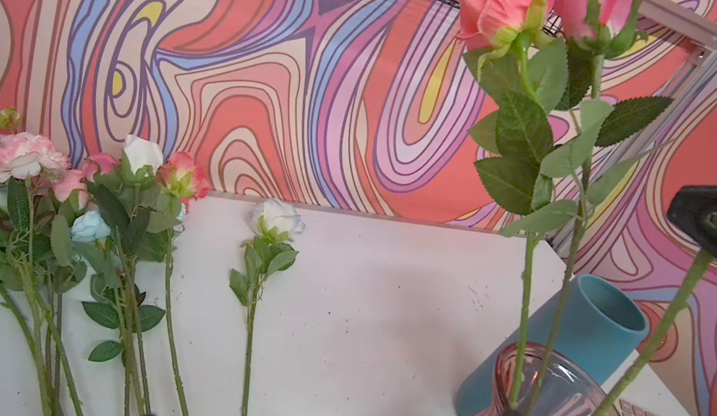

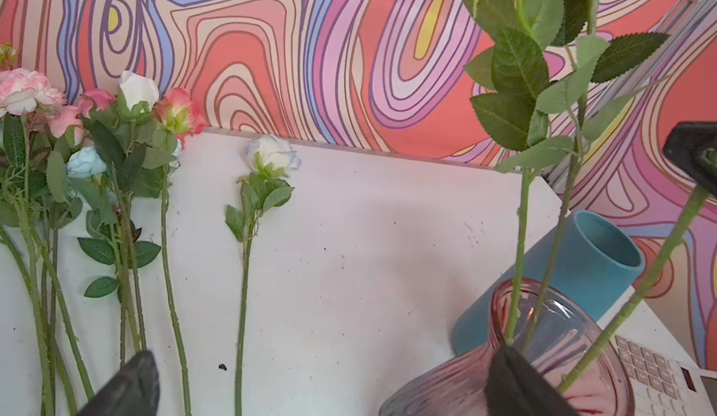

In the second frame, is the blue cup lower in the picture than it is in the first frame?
no
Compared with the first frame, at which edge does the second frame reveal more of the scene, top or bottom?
bottom
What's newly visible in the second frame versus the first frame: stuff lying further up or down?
down
